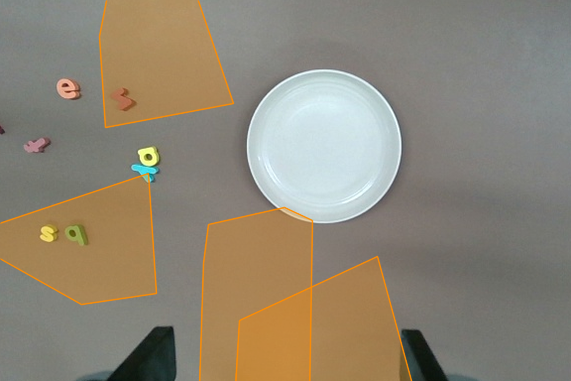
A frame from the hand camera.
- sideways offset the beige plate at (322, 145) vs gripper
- 0.022 m to the right
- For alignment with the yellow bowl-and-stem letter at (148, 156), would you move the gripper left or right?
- left
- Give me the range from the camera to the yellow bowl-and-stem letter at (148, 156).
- 0.534 m
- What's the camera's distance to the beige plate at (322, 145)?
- 0.513 m
